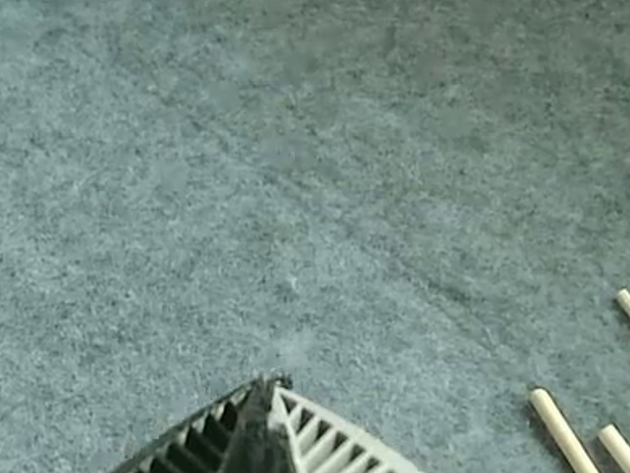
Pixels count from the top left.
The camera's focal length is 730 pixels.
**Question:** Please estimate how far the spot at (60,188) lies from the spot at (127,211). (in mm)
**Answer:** 27

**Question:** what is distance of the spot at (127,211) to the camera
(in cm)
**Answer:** 26.4

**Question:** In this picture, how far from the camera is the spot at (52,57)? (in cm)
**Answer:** 30.3

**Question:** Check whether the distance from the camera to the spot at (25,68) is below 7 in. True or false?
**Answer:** False.

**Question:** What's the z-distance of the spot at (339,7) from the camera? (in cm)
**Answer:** 32.6

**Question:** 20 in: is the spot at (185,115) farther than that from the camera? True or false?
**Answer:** False.

